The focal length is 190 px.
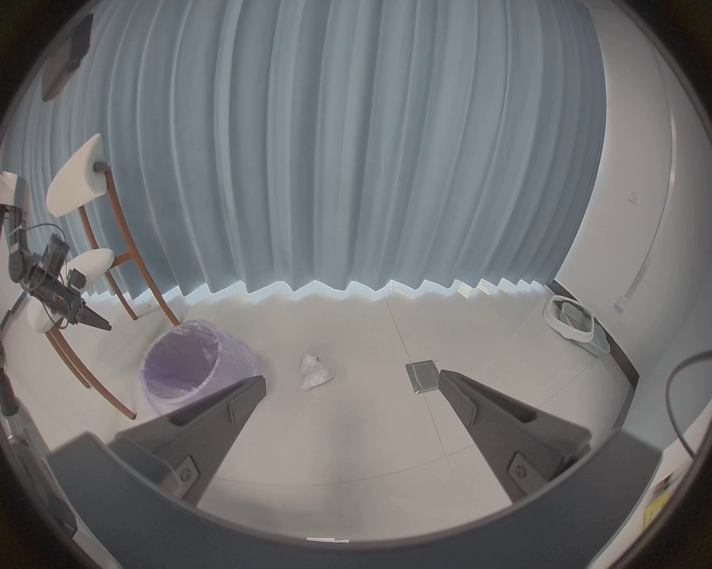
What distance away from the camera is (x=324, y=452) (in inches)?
16.12

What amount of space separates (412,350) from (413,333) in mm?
91

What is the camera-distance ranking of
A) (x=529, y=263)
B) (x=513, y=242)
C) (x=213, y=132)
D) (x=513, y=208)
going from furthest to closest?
(x=529, y=263)
(x=513, y=242)
(x=513, y=208)
(x=213, y=132)

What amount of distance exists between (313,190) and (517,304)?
133.5cm

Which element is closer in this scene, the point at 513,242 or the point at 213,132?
the point at 213,132

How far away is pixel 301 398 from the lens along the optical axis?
52.9 cm

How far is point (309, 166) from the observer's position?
627 millimetres

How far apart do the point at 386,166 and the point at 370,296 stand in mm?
590

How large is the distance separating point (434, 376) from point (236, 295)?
3.124ft

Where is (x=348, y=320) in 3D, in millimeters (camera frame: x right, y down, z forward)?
(-28, 148, 810)

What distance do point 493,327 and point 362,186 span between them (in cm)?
90.7

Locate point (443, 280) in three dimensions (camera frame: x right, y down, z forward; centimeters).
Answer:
(48.6, -3.1, 100.1)

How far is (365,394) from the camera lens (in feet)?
1.834

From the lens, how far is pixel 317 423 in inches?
18.62

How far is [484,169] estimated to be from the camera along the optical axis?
0.654 metres

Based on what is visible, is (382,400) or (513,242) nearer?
(382,400)

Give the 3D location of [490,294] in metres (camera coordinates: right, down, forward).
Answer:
(0.858, 0.054, 1.059)

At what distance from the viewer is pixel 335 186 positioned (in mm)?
660

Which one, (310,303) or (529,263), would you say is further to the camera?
(529,263)

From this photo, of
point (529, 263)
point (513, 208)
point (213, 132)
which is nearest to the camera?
point (213, 132)

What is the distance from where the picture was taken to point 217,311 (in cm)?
76.9

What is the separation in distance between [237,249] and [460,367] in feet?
3.281

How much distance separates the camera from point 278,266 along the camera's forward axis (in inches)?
34.32
